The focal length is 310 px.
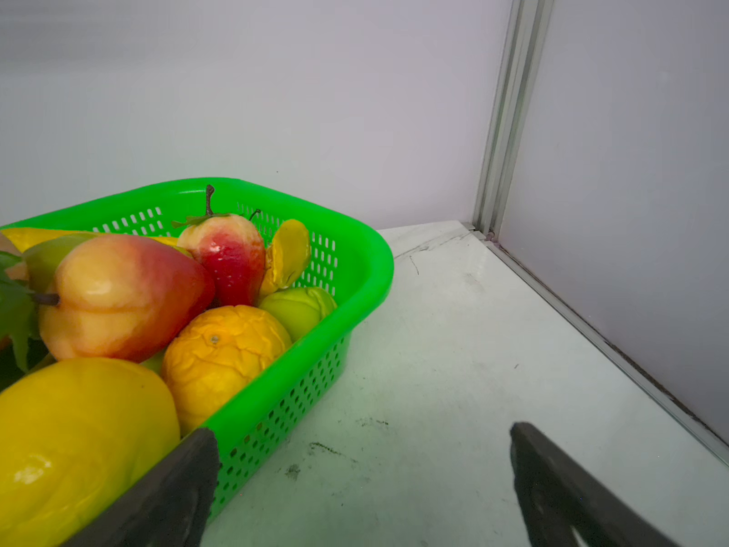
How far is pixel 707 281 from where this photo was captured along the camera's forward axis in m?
0.242

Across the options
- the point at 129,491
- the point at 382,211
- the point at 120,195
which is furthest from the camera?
the point at 382,211

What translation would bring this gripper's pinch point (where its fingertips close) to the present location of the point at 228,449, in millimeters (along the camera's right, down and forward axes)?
(-46, 11, 14)

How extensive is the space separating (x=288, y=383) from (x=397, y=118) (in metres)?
0.349

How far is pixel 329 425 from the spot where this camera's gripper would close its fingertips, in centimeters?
12.6

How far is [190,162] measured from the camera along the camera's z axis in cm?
34.9

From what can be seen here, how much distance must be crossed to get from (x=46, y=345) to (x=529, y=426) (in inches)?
7.22

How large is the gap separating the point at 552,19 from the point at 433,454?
0.421m

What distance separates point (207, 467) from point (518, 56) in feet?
1.502

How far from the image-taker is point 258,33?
0.998 feet

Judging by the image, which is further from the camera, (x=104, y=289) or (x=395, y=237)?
(x=395, y=237)

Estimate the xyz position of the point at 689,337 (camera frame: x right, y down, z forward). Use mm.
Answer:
(267, 49, 259)

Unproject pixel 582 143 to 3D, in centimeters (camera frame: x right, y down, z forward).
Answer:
(22.7, -12.8, 32.0)

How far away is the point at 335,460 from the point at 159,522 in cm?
13.7

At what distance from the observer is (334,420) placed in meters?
0.214

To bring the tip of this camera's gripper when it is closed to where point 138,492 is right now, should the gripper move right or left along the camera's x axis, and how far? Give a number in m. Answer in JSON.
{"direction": "left", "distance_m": 0.047}

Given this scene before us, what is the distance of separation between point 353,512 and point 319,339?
0.102 m

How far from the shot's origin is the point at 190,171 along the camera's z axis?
0.354 meters

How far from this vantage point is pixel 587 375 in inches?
9.66

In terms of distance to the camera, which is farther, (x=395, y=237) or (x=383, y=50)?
(x=395, y=237)

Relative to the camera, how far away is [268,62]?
1.046 ft

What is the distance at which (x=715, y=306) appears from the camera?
24.0cm

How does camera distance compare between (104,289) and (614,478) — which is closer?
(104,289)

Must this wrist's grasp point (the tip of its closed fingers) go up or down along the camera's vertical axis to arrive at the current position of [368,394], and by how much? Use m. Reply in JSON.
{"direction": "down", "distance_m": 0.035}

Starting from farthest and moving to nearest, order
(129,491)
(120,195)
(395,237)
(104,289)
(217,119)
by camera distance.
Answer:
(395,237)
(217,119)
(120,195)
(104,289)
(129,491)

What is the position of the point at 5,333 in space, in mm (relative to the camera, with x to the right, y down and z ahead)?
(-133, 21, 111)

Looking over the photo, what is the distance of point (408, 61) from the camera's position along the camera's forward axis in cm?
35.2
